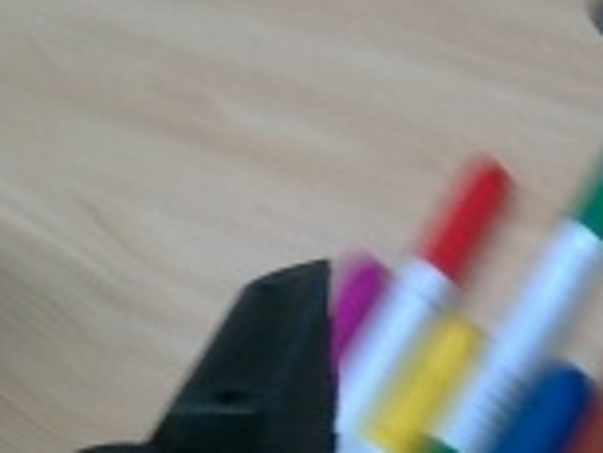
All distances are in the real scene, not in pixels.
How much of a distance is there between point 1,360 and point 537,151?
196mm

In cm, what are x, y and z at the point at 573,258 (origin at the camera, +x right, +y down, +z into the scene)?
(8.2, 0.9, 24.9)

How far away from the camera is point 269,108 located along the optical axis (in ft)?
1.12

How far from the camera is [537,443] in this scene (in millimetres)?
218

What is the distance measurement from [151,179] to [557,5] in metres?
0.17

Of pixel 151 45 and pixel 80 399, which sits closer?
pixel 80 399

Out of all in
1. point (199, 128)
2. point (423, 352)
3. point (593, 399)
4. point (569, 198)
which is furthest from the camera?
point (199, 128)

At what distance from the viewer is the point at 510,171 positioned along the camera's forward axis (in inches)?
11.53

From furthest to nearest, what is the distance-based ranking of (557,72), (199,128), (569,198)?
(199,128)
(557,72)
(569,198)

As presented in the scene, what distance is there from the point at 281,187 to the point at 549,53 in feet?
0.37

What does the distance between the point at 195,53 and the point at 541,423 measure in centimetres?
22.3

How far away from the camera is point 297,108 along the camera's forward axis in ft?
1.11

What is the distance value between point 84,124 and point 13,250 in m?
0.06

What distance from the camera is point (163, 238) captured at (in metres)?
0.32

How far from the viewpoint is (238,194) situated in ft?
1.05

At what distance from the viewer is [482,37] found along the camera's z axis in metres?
0.34

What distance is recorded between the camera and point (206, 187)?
0.33m

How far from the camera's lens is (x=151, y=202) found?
1.072ft

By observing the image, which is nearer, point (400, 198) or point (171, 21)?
point (400, 198)

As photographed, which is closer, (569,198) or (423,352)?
(423,352)

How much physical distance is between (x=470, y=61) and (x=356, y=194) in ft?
0.24

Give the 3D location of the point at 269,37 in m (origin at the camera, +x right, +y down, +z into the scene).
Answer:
(-0.011, -0.078, 0.367)

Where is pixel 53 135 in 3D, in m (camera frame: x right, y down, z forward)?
(-0.097, -0.035, 0.362)
